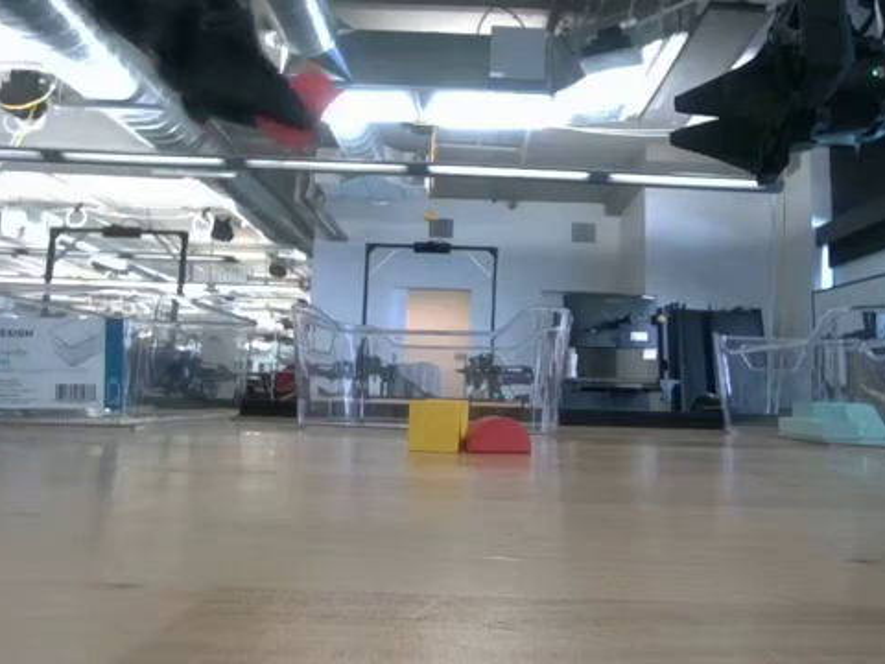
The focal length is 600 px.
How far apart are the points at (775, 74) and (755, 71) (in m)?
0.02
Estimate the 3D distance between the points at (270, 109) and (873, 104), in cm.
41.6
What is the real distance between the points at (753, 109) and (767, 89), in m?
0.02
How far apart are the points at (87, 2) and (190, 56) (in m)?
0.06
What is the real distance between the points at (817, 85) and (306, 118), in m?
0.33
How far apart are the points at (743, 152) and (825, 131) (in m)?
0.06
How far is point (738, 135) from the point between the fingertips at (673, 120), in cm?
6.2
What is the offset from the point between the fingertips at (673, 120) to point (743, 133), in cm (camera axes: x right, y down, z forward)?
6.3, 0.4, 1.7
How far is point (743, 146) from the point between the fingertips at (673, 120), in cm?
6.6
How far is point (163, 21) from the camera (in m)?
0.31
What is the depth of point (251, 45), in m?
0.38
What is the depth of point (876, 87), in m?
0.42
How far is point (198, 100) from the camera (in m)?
0.47
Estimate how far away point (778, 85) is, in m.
0.41
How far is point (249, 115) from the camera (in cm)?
42.0
